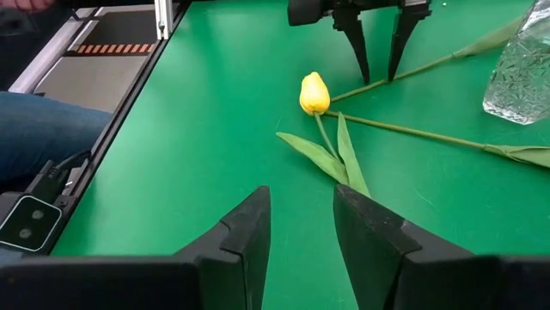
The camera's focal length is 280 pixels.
How far away does the point at (x=302, y=39) sit from the point where this was shot? Measure in mm.

395

What depth does the camera see the point at (x=100, y=82) at? Measure in mm.

1673

I want the depth gap: how far behind the point at (x=392, y=226) is the point at (x=52, y=20)? Measure in mm.

1969

Range to the point at (x=88, y=16)? Measure in mm.

2178

